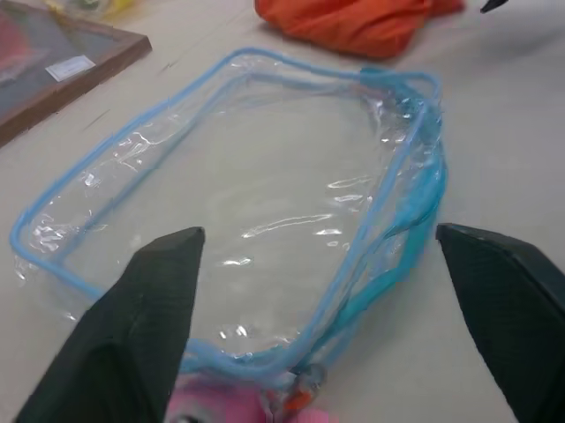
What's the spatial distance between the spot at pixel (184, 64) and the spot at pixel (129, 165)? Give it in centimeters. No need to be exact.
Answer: approximately 18 cm
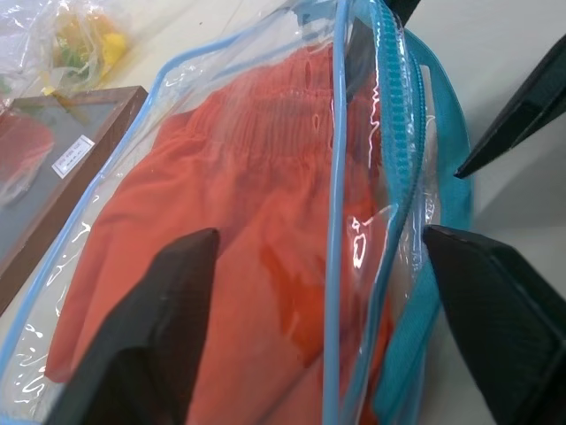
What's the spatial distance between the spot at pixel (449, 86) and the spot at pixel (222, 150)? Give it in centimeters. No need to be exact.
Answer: approximately 12 cm
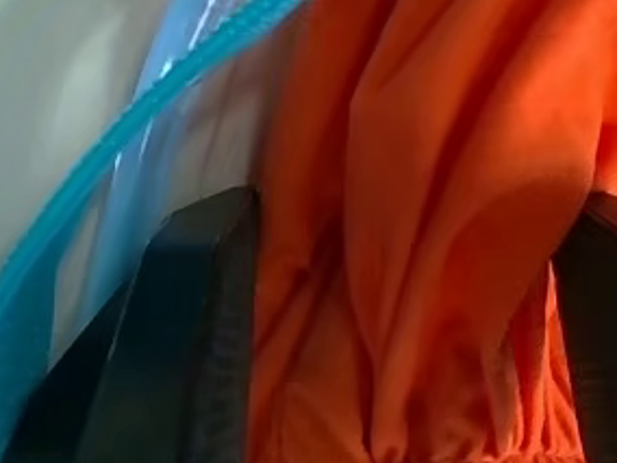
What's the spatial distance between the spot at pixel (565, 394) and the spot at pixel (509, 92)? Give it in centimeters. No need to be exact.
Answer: approximately 4 cm
